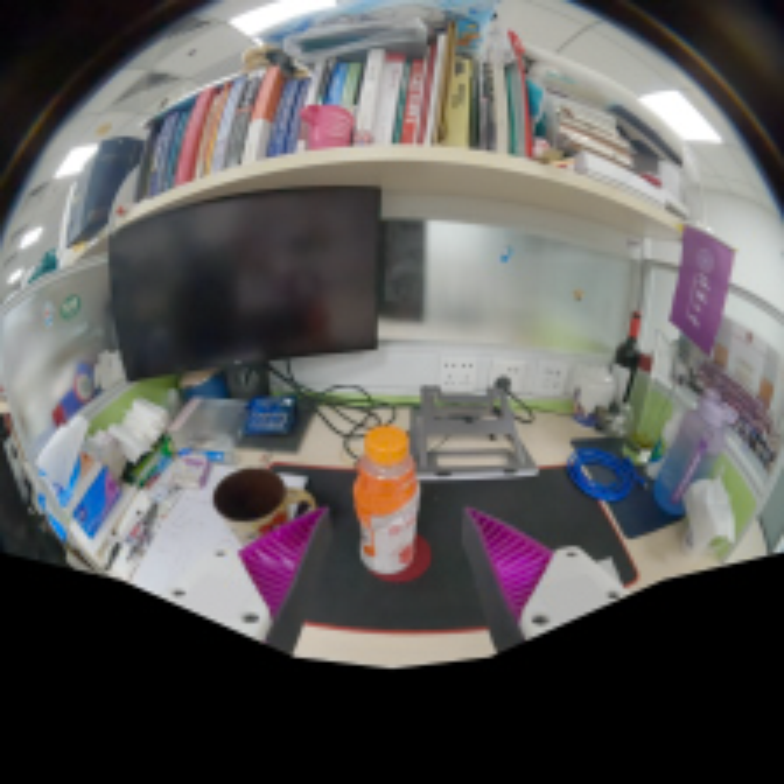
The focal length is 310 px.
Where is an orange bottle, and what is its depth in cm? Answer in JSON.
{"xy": [386, 502], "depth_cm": 25.6}
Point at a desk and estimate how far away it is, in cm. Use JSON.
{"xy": [526, 449], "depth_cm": 54.5}
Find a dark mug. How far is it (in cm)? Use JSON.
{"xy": [257, 498], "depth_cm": 35.1}
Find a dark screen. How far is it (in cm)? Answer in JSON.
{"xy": [243, 278], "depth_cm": 47.2}
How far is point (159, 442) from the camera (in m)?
0.466
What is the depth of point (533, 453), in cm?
55.4
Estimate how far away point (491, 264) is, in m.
0.585
